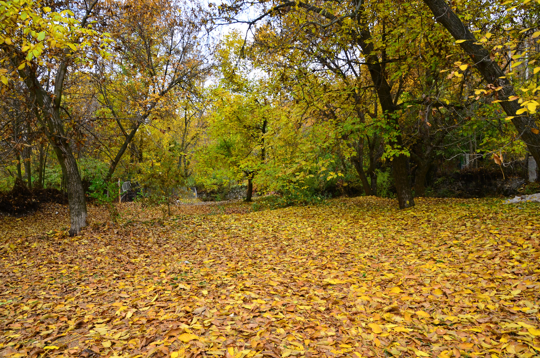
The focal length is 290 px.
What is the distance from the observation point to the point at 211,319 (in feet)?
9.45

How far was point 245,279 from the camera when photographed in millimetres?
4090

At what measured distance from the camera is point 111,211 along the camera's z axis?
23.5 ft

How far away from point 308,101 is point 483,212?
15.3 feet

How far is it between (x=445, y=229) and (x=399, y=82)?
638 centimetres

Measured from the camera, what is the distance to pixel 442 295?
10.7 feet

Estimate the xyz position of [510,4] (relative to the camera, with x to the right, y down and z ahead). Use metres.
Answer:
(4.00, -2.90, 4.84)

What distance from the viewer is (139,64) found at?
333 inches

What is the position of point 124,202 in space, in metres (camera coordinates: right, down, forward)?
(-7.75, 1.24, 15.47)

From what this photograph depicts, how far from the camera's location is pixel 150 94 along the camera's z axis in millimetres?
10164

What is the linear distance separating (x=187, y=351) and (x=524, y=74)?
8555 millimetres

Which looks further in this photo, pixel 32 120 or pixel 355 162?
pixel 355 162

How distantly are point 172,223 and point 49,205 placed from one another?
592cm

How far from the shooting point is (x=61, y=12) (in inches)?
125

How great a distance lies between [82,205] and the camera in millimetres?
6449

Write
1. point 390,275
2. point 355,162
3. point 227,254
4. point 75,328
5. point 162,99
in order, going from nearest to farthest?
point 75,328, point 390,275, point 227,254, point 162,99, point 355,162

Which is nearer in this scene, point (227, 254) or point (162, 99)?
point (227, 254)

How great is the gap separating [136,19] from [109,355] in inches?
363

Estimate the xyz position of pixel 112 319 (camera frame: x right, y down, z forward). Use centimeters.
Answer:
(-161, 144, 298)

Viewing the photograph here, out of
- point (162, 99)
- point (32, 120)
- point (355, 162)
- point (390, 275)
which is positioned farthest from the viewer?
point (355, 162)

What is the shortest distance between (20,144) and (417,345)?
6.46 metres

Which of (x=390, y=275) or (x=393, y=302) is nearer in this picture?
(x=393, y=302)

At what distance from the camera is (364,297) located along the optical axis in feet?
11.1
